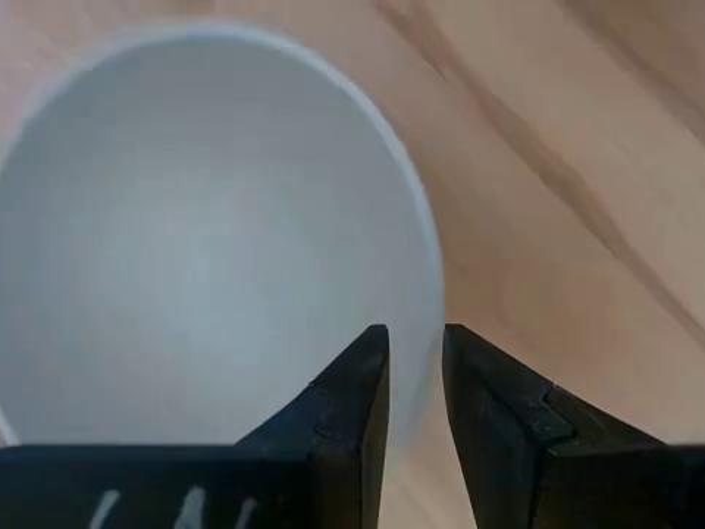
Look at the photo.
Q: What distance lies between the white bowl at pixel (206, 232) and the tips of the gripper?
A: approx. 116 millimetres
